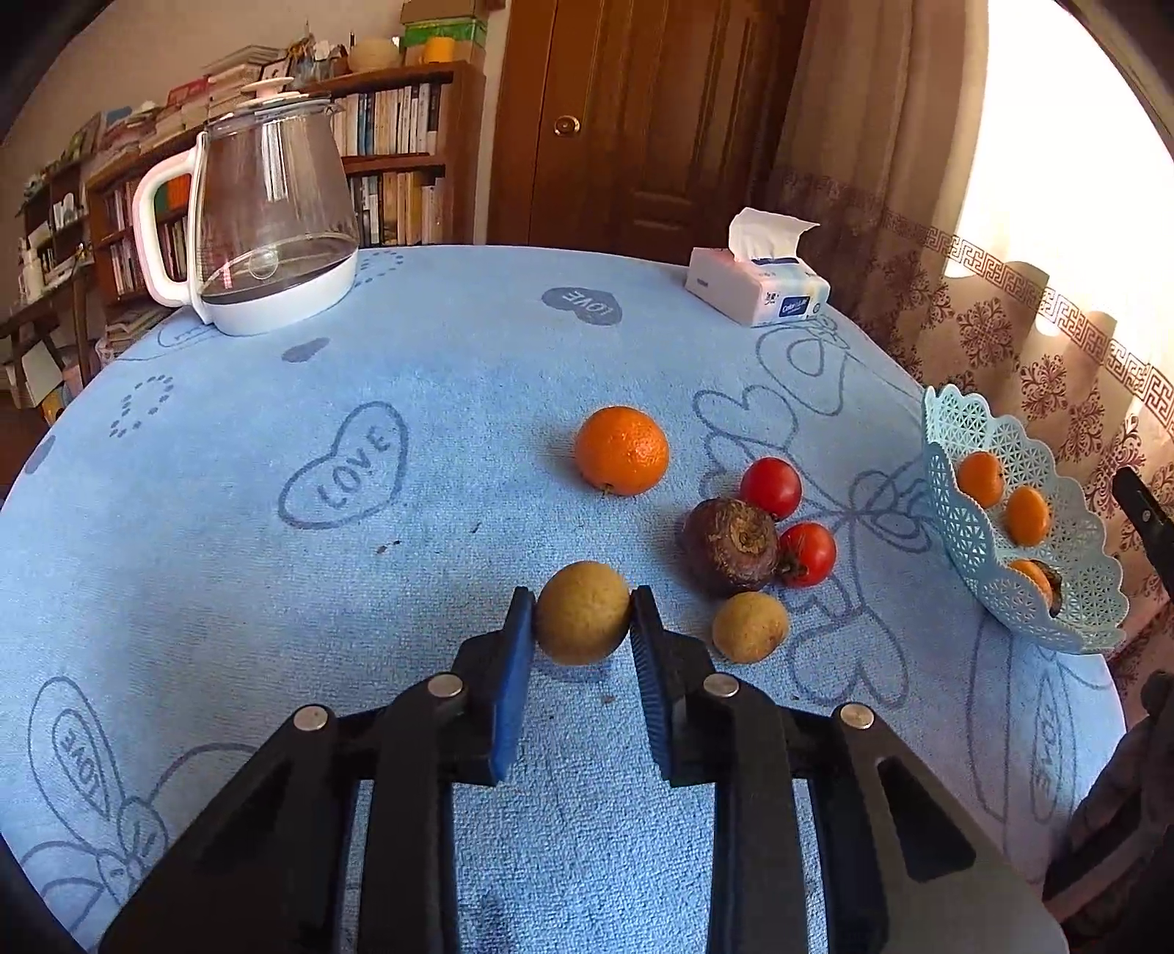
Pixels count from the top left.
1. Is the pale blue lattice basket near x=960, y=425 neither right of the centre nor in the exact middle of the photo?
no
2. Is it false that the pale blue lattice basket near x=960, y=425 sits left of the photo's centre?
yes
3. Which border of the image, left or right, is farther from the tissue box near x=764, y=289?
left
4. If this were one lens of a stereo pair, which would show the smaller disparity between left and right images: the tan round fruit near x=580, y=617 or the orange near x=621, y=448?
the orange
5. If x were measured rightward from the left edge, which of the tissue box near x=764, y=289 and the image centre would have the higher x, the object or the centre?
the object
